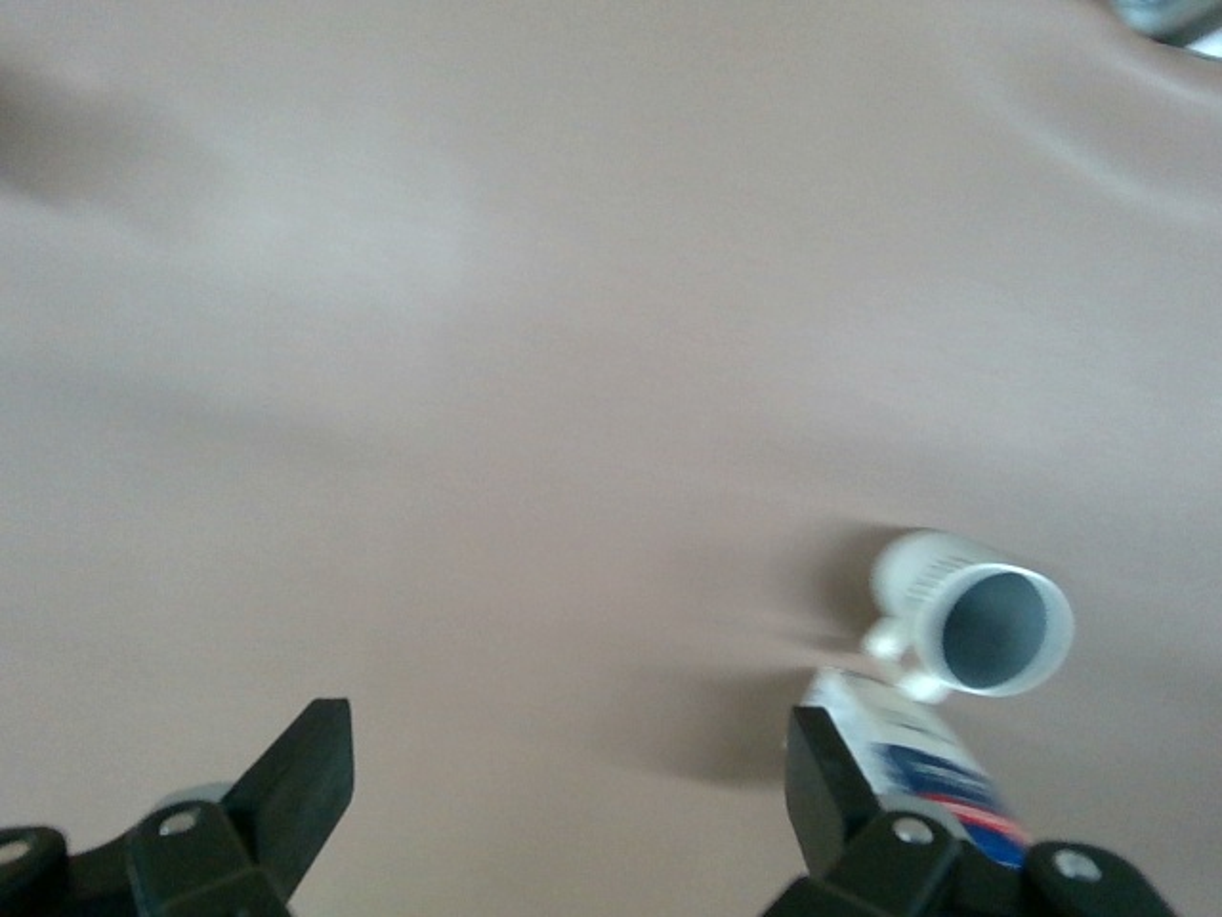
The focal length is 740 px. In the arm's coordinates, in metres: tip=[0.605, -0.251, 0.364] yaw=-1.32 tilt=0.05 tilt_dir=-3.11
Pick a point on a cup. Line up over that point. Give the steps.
Cup: at (986, 648)
Spot straight below the gripper: (608, 487)
Gap right in the picture: about 0.249 m
Gap up in the picture: about -0.103 m
Picture right, in the arm's axes = (cos(yaw), sin(yaw)) = (cos(-1.32), sin(-1.32)) = (0.248, -0.969)
Picture up, in the arm's axes = (-sin(yaw), cos(yaw)) = (0.969, 0.248)
Move = gap right * picture right + gap up * picture up = 0.249 * (0.248, -0.969) + (-0.103) * (0.969, 0.248) = (-0.038, -0.267) m
Target = tip + move = (0.605, -0.251) + (-0.038, -0.267) = (0.567, -0.518) m
Distance to move = sqrt((-0.038)^2 + (-0.267)^2) = 0.270 m
Lined up to begin with (within 0.02 m)? 0.270 >= 0.02, so no
